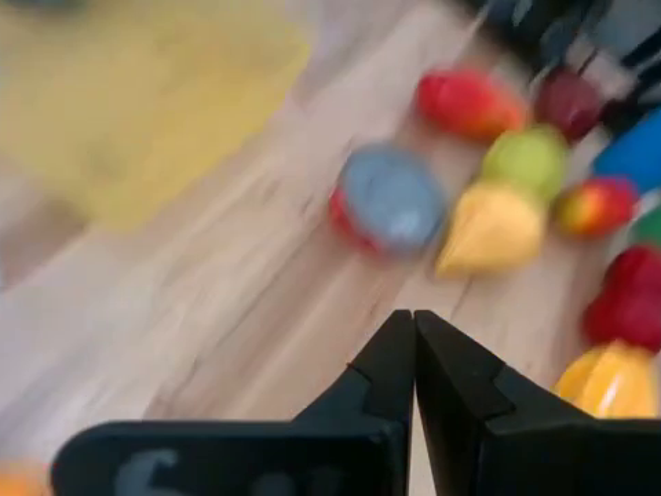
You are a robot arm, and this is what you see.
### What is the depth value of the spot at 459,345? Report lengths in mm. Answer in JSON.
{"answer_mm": 81}

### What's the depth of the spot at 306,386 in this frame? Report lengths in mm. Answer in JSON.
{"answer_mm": 272}

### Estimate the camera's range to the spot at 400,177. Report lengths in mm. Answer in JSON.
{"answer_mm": 338}

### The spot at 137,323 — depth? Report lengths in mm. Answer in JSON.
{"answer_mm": 256}

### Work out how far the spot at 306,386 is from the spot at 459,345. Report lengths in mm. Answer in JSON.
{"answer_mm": 205}

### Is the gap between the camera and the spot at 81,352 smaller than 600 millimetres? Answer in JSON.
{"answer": true}

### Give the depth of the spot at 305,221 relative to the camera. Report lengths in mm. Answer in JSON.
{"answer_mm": 326}

